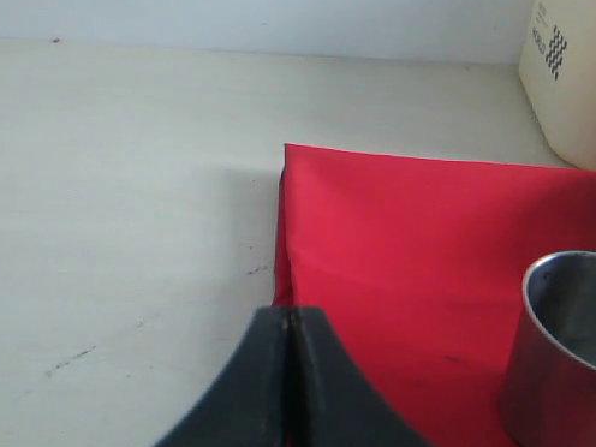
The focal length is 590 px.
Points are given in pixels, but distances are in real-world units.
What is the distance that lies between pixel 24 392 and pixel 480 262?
0.28 meters

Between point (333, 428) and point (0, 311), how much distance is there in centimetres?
32.0

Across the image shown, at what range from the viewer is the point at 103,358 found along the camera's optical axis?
0.32m

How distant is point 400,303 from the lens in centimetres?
36.1

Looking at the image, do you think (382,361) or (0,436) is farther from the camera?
(382,361)

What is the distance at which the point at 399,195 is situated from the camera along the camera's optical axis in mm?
426

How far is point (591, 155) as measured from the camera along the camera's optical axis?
0.51 metres

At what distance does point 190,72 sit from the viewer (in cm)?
60.7

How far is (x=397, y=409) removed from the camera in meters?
0.31

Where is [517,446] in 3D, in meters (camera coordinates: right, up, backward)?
(0.106, -0.107, -0.297)

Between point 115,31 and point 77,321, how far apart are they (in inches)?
15.99

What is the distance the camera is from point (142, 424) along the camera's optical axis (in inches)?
11.60

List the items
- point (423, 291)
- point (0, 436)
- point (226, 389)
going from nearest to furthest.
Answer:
point (226, 389)
point (0, 436)
point (423, 291)

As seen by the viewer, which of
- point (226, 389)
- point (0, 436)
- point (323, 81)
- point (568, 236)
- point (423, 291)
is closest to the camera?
point (226, 389)

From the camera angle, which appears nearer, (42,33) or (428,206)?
(428,206)

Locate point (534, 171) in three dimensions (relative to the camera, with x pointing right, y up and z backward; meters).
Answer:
(0.176, 0.039, -0.447)

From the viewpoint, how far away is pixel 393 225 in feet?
1.34

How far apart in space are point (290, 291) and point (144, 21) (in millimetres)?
410

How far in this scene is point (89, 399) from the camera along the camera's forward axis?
303 mm

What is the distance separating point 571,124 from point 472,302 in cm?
25.2

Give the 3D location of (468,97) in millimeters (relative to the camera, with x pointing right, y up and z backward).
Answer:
(173, 128, -601)

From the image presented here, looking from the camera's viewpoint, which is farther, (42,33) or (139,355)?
(42,33)

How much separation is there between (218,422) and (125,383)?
0.25m
